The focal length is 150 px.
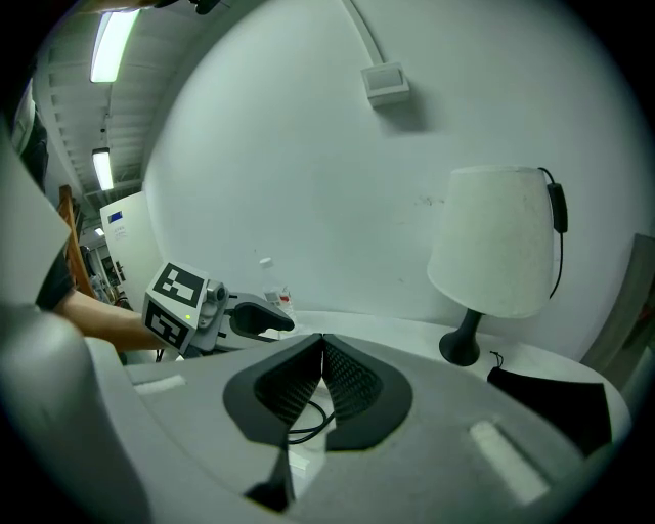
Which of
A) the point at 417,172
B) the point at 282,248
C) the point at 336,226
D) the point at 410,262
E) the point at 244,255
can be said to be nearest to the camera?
the point at 417,172

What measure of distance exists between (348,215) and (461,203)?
0.246 m

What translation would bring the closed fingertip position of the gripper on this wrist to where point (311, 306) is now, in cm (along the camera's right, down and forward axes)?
(-4.4, 11.5, 42.7)

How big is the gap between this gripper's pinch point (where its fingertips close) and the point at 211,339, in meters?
0.137

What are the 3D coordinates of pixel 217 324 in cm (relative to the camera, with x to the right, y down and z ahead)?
(-13.5, 8.2, 16.1)

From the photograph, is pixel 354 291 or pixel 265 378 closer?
pixel 265 378

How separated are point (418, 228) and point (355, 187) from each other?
0.556 feet

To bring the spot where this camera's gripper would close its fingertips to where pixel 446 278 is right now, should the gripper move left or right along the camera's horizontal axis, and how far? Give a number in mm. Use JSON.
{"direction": "right", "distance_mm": 174}

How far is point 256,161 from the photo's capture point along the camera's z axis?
417 millimetres

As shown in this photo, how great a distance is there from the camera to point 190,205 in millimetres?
698

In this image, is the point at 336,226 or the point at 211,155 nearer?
the point at 336,226

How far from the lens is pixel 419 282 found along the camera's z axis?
348mm

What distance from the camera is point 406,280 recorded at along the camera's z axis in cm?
36.2

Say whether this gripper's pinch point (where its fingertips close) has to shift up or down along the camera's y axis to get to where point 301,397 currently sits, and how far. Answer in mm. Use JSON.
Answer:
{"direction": "down", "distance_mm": 29}

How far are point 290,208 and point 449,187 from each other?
0.382 metres

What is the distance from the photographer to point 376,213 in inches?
13.34

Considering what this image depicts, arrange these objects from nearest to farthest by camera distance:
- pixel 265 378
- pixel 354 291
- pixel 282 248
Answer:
pixel 265 378
pixel 354 291
pixel 282 248

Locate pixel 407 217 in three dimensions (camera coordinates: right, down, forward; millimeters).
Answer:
(181, -92, 312)

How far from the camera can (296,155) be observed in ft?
1.188

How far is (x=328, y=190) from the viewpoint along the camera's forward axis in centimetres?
36.6

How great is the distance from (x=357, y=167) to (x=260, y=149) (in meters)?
0.313

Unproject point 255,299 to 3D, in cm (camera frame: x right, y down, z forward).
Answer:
(-11.5, 6.6, 23.5)

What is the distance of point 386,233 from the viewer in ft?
1.133

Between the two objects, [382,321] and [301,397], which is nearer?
[301,397]

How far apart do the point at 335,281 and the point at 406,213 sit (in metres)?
0.268

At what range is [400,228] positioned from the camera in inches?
12.90

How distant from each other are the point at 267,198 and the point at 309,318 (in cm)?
40.7
